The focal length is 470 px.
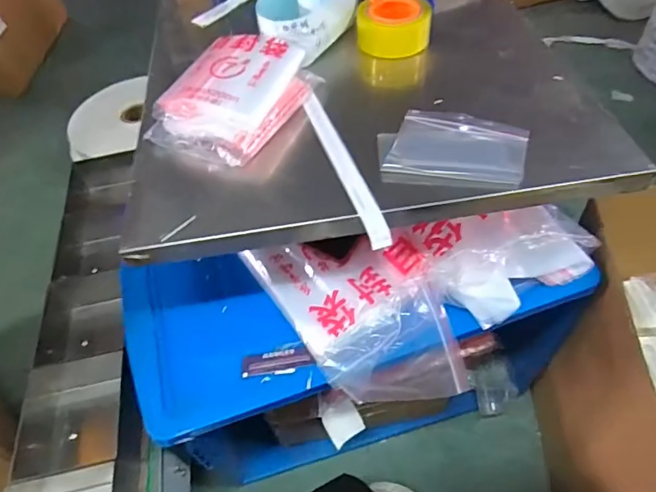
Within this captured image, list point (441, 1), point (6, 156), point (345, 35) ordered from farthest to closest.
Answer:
1. point (6, 156)
2. point (441, 1)
3. point (345, 35)

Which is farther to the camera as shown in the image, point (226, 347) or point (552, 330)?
point (552, 330)

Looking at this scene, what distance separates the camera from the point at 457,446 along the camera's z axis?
2.921ft

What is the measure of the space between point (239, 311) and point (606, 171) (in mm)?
491

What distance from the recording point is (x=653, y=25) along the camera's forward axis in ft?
5.305

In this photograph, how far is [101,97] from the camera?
1.399 meters

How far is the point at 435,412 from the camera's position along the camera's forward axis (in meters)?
0.902

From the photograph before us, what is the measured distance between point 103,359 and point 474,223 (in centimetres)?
62.4

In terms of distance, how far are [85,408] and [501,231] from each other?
2.260ft

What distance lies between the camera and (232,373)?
1.983ft

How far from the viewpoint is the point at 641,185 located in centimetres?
53.1

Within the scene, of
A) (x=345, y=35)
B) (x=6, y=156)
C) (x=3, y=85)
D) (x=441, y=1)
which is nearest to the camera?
(x=345, y=35)

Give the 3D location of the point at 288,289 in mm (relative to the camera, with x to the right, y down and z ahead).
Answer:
(-55, 61, 647)

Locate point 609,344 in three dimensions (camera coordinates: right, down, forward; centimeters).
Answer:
(37.6, 13.2, 62.4)

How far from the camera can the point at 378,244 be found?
1.642 feet

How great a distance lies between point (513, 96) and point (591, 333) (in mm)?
366

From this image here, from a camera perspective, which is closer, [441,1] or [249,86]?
[249,86]

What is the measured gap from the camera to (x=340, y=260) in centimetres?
66.7

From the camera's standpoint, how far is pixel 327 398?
779 mm

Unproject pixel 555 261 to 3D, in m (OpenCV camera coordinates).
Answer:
(0.309, 0.021, 0.635)

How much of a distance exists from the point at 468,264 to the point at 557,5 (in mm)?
1943

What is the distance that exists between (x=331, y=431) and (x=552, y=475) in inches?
17.39
